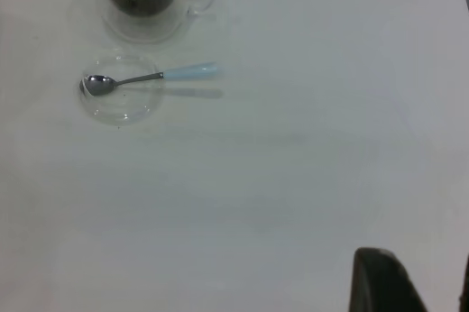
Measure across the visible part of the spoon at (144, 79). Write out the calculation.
True size ≈ 14.6 cm
Opposite edges: (80, 86), (216, 72)
Size in pixels = √((216 − 80)² + (86 − 72)²) = 137 px
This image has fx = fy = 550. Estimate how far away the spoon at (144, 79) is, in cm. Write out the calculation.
Depth = focal length × true size ÷ size in pixels = 550 × 14.6 ÷ 137 = 58.6 cm
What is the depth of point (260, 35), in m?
0.62
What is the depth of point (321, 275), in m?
0.48
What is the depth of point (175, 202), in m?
0.52
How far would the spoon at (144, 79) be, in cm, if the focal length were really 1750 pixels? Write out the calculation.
Depth = focal length × true size ÷ size in pixels = 1750 × 14.6 ÷ 137 = 186.5 cm
